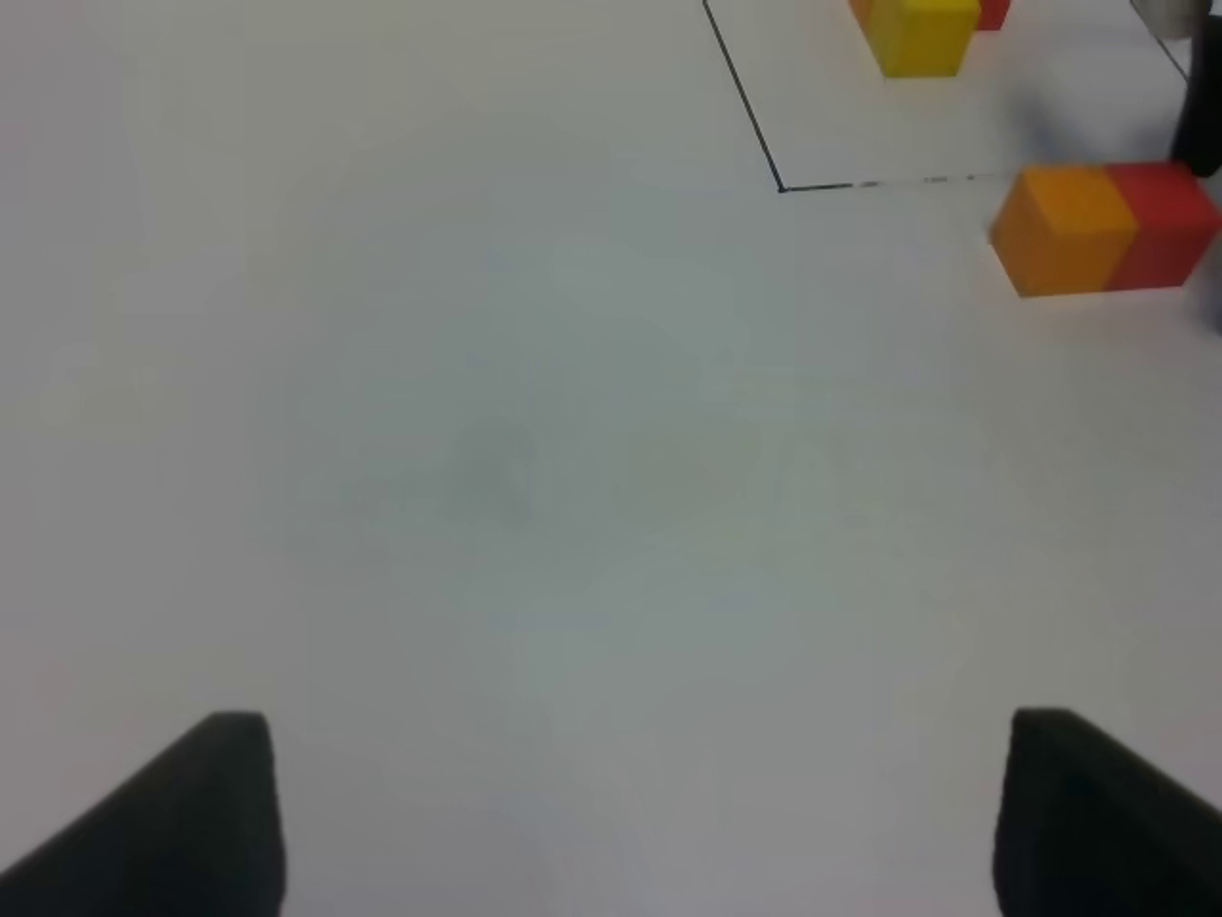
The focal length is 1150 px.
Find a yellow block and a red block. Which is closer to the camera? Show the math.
Yellow block: at (919, 37), depth ~ 58.7 cm
Red block: at (1177, 218), depth ~ 48.7 cm
Depths: 48.7 < 58.7
Answer: red block
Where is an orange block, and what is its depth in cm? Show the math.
Position in the image: (1062, 234)
Opposite edges: (991, 231), (1137, 231)
Span in pixels = 1137 - 991 = 146 px
True span ~ 6.2 cm
Distance from the camera = focal length * true span / span in pixels = 1150 * 6.2 / 146 = 48.8 cm
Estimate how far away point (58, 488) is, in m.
0.406
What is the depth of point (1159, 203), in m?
0.493
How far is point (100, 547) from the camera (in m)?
0.394
